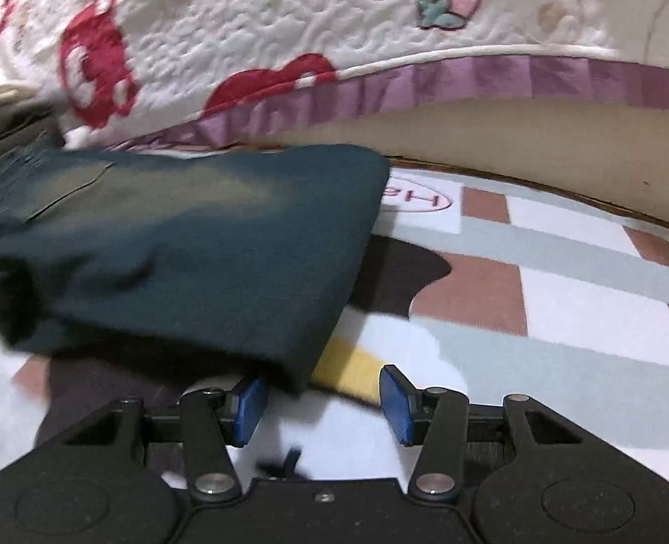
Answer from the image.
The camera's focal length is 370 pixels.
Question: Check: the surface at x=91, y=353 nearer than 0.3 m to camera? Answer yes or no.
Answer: yes

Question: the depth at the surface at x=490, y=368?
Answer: 0.172 m

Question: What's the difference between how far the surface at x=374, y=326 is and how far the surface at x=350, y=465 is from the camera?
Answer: 0.066 m

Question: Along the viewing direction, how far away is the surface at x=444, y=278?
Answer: 0.233 m

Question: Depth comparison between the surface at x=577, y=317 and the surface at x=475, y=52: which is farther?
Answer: the surface at x=475, y=52

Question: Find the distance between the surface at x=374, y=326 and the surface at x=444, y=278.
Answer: 0.065 m

